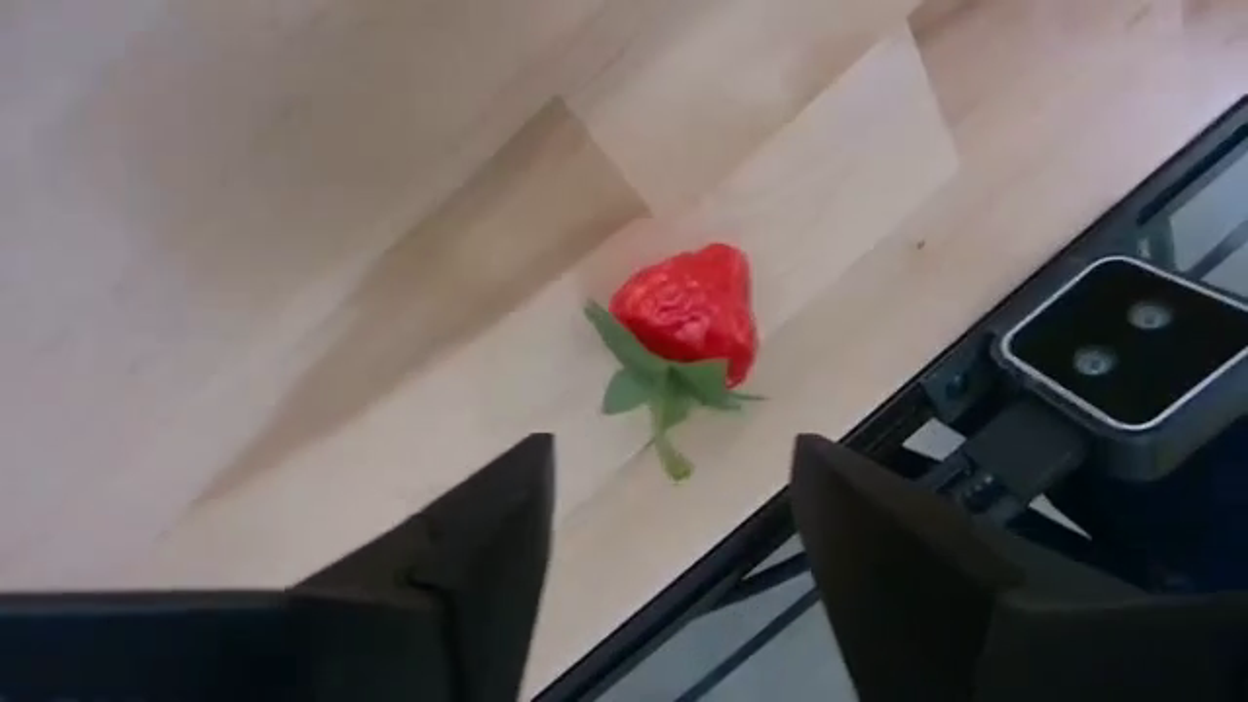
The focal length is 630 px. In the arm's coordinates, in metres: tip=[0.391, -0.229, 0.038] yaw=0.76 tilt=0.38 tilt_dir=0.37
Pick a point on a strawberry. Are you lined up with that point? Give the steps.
Strawberry: pixel (677, 332)
Where the gripper would land: (612, 364)
Gap right in the picture ≈ 0.010 m
Gap up in the picture ≈ 0.011 m
Picture right, in the arm's axes = (cos(yaw), sin(yaw)) = (cos(0.76), sin(0.76)) = (0.725, 0.689)
Picture up, in the arm's axes = (-sin(yaw), cos(yaw)) = (-0.689, 0.725)
Move = gap right * picture right + gap up * picture up = 0.010 * (0.725, 0.689) + 0.011 * (-0.689, 0.725) = (0.000, 0.015) m
Goal = tip + move = (0.391, -0.229) + (0.000, 0.015) = (0.391, -0.214) m
Length of the move = sqrt(0.000^2 + 0.015^2) = 0.015 m
Lined up (within 0.02 m)? 0.015 < 0.02, so yes
